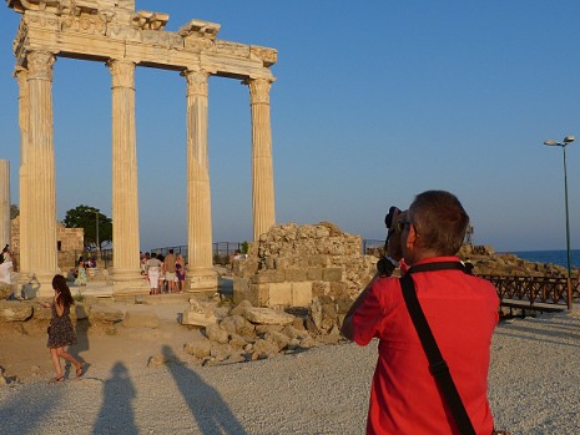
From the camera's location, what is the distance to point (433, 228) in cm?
232

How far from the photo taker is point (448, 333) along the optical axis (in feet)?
7.12

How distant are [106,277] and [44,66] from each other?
10.2 m

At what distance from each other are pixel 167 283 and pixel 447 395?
69.2ft

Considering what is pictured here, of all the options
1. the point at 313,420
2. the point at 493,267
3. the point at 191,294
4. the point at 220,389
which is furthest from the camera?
the point at 493,267

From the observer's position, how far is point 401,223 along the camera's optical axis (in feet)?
8.01

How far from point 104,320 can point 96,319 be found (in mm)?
172

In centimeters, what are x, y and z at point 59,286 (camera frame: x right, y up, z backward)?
(-366, -110, -973)

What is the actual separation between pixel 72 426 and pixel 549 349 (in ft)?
25.1

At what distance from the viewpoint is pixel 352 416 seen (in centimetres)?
660

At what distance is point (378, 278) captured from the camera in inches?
94.5

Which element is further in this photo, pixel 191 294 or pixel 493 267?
pixel 493 267

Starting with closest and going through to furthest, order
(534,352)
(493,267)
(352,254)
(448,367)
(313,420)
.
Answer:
(448,367), (313,420), (534,352), (352,254), (493,267)

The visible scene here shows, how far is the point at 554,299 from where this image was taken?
1839cm

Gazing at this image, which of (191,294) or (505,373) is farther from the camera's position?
(191,294)

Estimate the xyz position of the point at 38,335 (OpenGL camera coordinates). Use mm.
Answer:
(-5616, -2653, -13609)

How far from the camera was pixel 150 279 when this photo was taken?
20926 millimetres

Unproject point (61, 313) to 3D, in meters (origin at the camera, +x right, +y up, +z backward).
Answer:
(-3.63, -1.53, -9.70)

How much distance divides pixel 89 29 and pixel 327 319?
42.9ft

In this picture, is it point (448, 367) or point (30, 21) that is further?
point (30, 21)

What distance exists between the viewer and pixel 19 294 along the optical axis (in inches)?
711

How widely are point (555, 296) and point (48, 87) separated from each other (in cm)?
1713

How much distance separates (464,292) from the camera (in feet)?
7.28
